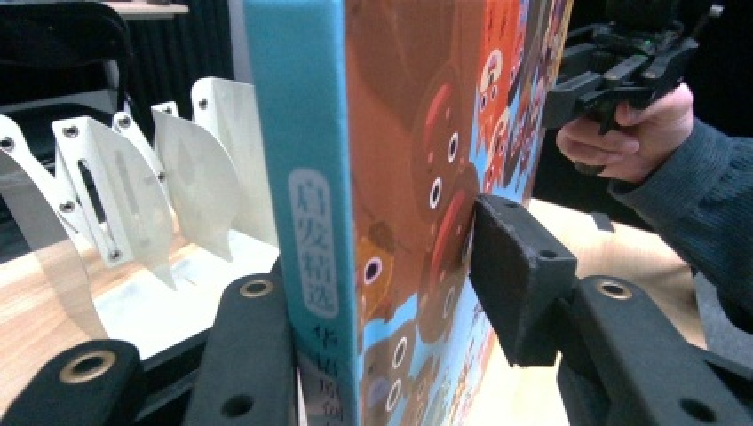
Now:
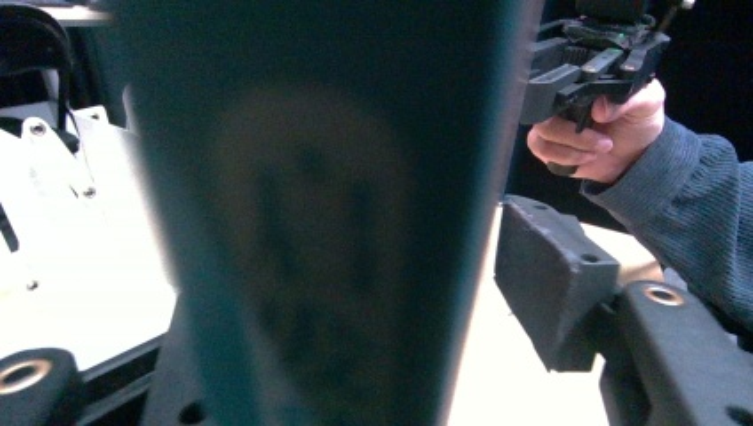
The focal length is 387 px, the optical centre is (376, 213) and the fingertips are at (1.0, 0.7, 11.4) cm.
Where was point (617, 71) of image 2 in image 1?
[639, 78]
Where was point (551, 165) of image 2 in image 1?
[578, 165]
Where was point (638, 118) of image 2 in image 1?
[664, 121]
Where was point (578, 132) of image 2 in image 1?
[601, 134]
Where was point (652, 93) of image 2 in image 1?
[677, 98]
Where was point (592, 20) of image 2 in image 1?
[621, 26]
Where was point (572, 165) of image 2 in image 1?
[599, 165]
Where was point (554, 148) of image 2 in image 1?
[581, 148]
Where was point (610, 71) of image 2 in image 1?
[632, 78]
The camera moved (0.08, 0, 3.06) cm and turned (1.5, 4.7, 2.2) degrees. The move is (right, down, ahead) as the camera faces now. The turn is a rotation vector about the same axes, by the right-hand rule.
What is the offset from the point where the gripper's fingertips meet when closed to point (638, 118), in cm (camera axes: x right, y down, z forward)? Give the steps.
In image 1: (664, 121)
Lens distortion: small
Corrected for the turn = (664, 121) rotated by (-1.5, -4.7, -2.2) degrees = (613, 127)
Shift in x = 613 - 638 = -25 px
Pixels from centre = 613 - 376 = 237 px
Depth = (focal length * move right - pixels from centre * move ahead) / shift = (387 * 0.08 - 237 * 3.06) / (-25) = (30.96 - 725.22) / (-25) = -694.26 / (-25) = 27.8 cm
Right of the camera ~ 19.0 cm
Down from the camera ~ -7.0 cm
From the fingertips = (right, down, depth) - fingertips = (19.0, -7.0, 27.8) - (1.0, 0.7, 11.4) = (18.0, -7.7, 16.4) cm
Between the fingers? no
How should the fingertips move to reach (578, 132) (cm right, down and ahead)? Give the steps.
In image 1: (601, 134)
Lens distortion: small
Corrected for the turn = (601, 134) rotated by (-1.5, -4.7, -2.2) degrees = (557, 140)
Shift in x = 557 - 578 = -21 px
Pixels from centre = 557 - 376 = 181 px
Depth = (focal length * move right - pixels from centre * move ahead) / shift = (387 * 0.08 - 181 * 3.06) / (-21) = (30.96 - 553.86) / (-21) = -522.9 / (-21) = 24.9 cm
Right of the camera = (x - centre x) * depth / focal length = (578 - 376) * 24.9 / 387 = 13.0 cm
Down from the camera = (y - centre y) * depth / focal length = (132 - 213) * 24.9 / 387 = -5.2 cm
From the fingertips = (right, down, depth) - fingertips = (13.0, -5.2, 24.9) - (1.0, 0.7, 11.4) = (12.0, -5.9, 13.5) cm
Between the fingers? no
